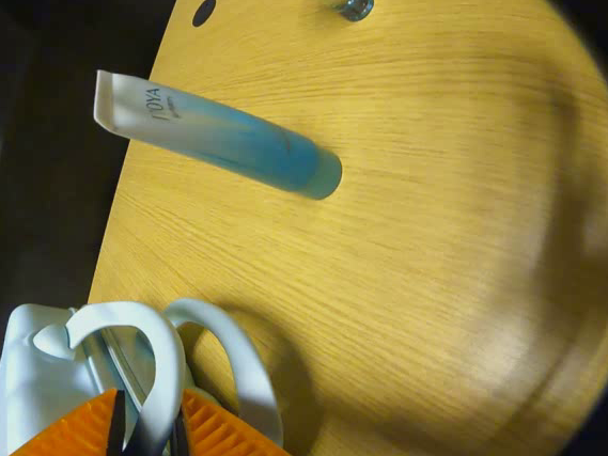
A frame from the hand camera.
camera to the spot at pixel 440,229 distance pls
15.9cm
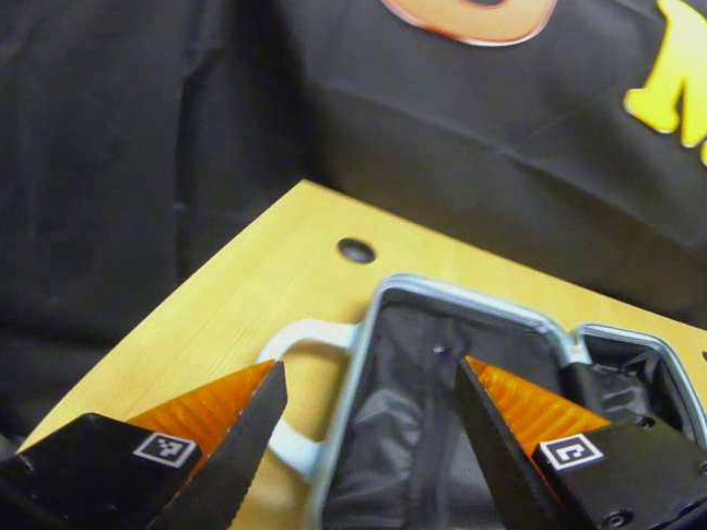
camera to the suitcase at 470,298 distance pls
32.2cm
